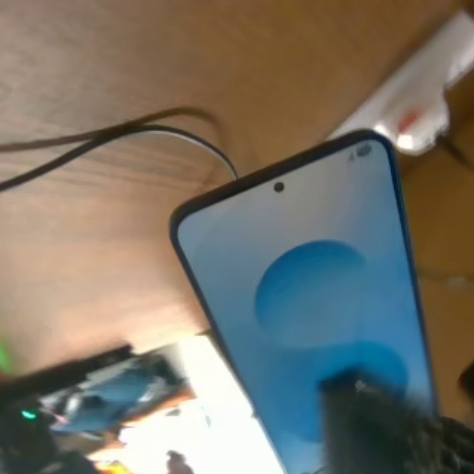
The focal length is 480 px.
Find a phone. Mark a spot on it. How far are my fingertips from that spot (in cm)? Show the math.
Where the fingertips would meet: at (198, 438), depth ≈ 9.5 cm
Phone: at (293, 239), depth ≈ 16.1 cm
Ahead = object depth − fingertip depth = 16.1 − 9.5 = 6.6 cm
Right of the fingertips ≈ 3.1 cm
Down from the fingertips ≈ -4.3 cm
Total distance = √(ahead² + right² + down²) = √(6.6² + 3.1² + (-4.3)²) = 8.5 cm
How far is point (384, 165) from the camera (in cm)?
15.6
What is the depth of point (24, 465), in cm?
50.8
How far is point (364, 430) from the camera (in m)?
0.20
